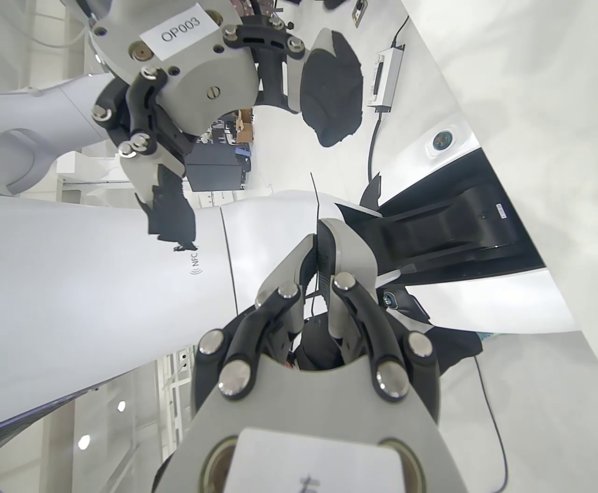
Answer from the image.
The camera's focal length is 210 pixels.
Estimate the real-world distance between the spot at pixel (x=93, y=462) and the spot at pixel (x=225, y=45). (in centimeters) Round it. 651 centimetres
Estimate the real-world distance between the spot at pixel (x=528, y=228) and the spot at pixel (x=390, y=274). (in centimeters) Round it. 42 centimetres
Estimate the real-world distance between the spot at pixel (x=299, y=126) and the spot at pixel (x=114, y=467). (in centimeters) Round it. 644 centimetres
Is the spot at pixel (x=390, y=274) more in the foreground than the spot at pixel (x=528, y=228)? No
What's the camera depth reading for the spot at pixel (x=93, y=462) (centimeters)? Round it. 348 centimetres
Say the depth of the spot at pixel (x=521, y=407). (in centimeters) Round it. 76 centimetres
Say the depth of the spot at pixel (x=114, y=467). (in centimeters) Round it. 362 centimetres
